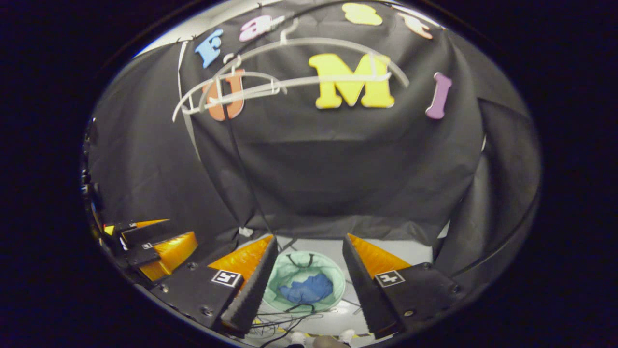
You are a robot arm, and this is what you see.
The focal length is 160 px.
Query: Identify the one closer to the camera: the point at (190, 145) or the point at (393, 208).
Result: The point at (190, 145)
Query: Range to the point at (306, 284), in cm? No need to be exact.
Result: 49 cm
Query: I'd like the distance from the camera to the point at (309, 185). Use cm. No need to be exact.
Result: 84 cm
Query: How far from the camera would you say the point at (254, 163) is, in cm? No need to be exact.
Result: 77 cm
